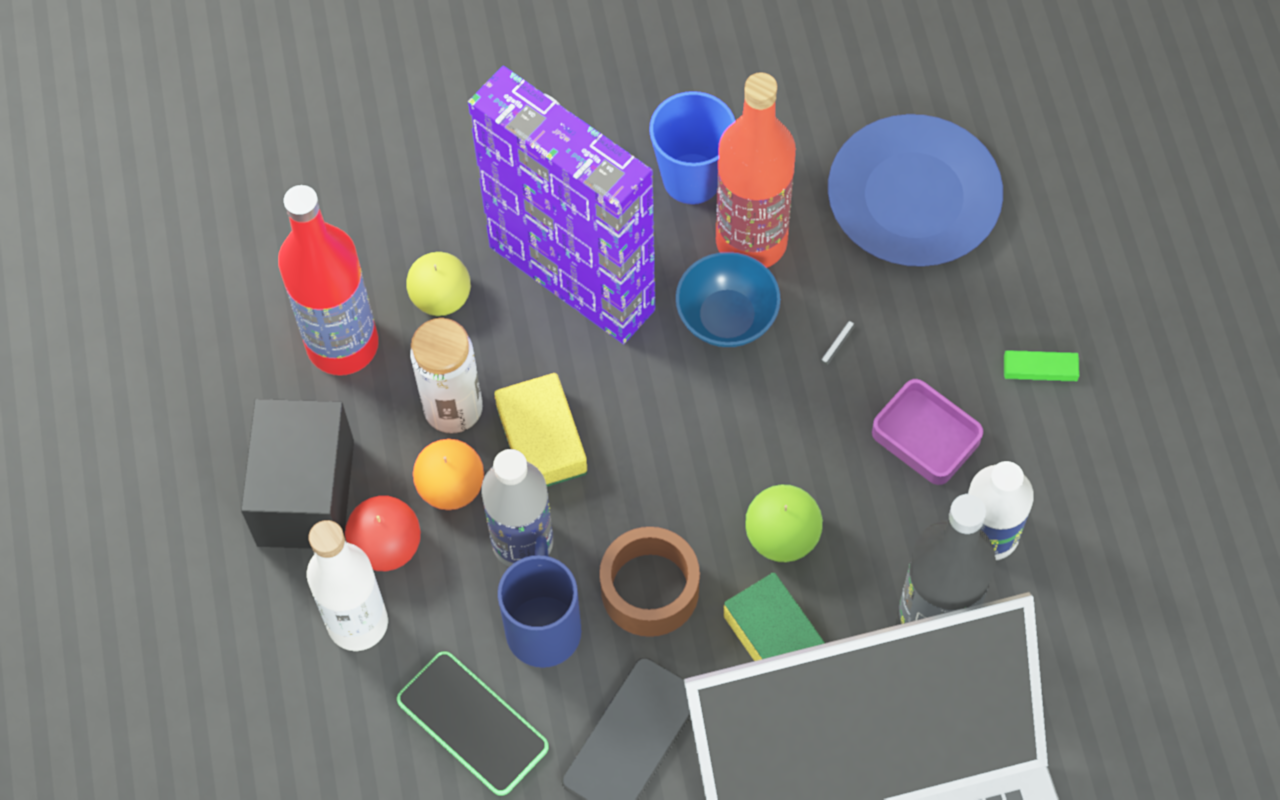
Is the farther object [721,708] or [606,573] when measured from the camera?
[606,573]

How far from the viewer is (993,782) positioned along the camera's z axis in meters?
2.248

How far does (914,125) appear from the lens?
255.3 centimetres

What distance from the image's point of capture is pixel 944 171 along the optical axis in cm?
254.0

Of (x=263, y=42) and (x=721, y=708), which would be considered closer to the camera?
(x=721, y=708)

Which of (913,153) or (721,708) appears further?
(913,153)

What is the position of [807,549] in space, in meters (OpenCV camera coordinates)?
(0.165, 0.148, 2.320)

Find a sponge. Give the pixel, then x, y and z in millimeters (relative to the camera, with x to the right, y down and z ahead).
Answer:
(770, 620), at (127, 215, 2292)

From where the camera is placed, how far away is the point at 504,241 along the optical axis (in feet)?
8.102

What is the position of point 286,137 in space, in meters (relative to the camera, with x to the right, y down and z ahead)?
(-0.387, -0.287, 2.574)

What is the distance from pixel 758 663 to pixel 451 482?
392mm

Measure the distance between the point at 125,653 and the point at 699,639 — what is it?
0.568m

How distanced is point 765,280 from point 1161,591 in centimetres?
51.4

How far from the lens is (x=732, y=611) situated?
2296 mm

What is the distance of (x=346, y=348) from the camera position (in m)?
2.401

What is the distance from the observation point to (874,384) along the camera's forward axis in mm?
2439

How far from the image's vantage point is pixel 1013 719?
2217 millimetres

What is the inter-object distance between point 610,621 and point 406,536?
8.62 inches
